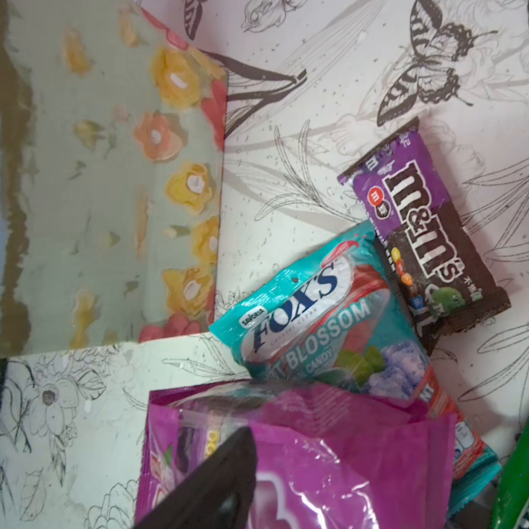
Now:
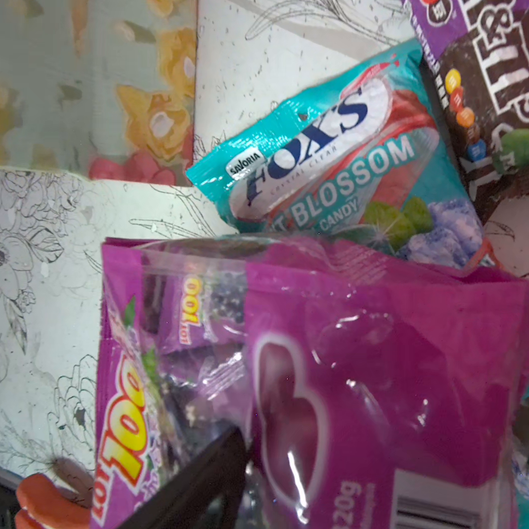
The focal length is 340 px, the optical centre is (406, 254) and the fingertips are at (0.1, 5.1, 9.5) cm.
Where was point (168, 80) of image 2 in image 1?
[198, 257]
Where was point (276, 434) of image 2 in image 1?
out of view
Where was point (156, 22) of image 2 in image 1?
[191, 220]
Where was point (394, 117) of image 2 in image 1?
[355, 286]
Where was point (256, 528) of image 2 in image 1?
out of view
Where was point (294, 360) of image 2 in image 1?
[277, 490]
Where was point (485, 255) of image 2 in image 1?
[425, 384]
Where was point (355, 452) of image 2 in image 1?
out of view
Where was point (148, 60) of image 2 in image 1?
[185, 246]
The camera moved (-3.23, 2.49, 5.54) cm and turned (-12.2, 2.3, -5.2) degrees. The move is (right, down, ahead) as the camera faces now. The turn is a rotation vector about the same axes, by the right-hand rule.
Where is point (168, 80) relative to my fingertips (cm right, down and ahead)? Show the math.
In image 1: (198, 257)
Lens distortion: small, but non-square pixels can throw off triangulation
Depth by eye ≈ 19.5 cm
Right of the camera ≈ -13.7 cm
Down from the camera ≈ -9.3 cm
Offset = (right, down, depth) − fingertips = (-13.7, -9.3, 19.5) − (0.1, 5.1, 9.5) = (-13.8, -14.4, 10.0) cm
Between the fingers? no
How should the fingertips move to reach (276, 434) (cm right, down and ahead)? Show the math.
In image 1: out of view, so can't triangulate
Depth by eye ≈ 8.6 cm
Right of the camera ≈ -3.3 cm
Down from the camera ≈ 4.2 cm
Offset = (right, down, depth) − fingertips = (-3.3, 4.2, 8.6) − (0.1, 5.1, 9.5) = (-3.4, -0.9, -0.9) cm
Between the fingers? maybe
